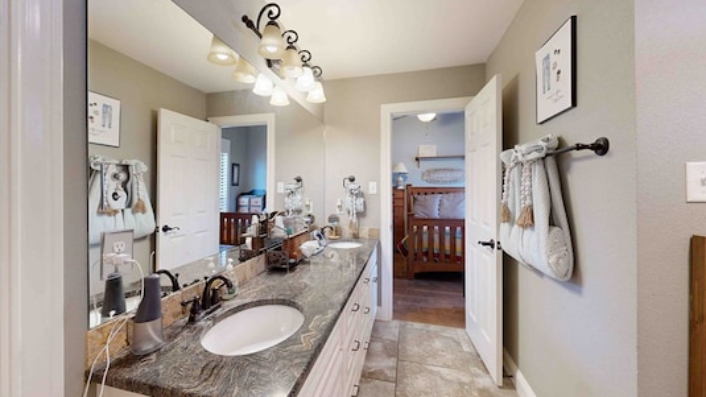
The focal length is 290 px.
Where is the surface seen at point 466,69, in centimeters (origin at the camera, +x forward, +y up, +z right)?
(270, 120, 103)

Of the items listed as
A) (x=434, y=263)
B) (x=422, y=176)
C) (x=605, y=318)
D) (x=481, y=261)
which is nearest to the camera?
(x=605, y=318)

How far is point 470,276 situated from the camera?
2.55 m

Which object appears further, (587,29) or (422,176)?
(422,176)

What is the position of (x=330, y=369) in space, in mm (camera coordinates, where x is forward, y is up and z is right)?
(1102, -644, -92)

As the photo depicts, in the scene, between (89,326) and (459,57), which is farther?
(459,57)

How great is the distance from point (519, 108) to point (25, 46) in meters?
2.30

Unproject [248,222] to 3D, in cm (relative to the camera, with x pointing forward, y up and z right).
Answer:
(170, -14, -64)

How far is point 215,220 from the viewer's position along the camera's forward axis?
4.67 ft

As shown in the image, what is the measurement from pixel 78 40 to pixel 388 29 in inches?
72.4

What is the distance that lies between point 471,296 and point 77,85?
2706 mm

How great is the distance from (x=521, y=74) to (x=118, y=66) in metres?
2.12

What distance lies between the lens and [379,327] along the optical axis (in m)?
2.72

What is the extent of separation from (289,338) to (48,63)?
0.98 meters

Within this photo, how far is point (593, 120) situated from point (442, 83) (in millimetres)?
1716

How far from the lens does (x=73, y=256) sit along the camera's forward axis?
2.30ft

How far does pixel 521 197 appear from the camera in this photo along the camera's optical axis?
157 centimetres

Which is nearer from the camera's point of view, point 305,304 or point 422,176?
point 305,304

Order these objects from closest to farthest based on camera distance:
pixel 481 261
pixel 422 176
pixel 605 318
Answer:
pixel 605 318 < pixel 481 261 < pixel 422 176

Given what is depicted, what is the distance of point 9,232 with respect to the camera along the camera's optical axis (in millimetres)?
566

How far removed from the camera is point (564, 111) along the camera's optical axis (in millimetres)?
1417

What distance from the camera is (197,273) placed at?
3.98 ft

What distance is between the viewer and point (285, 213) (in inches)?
85.4
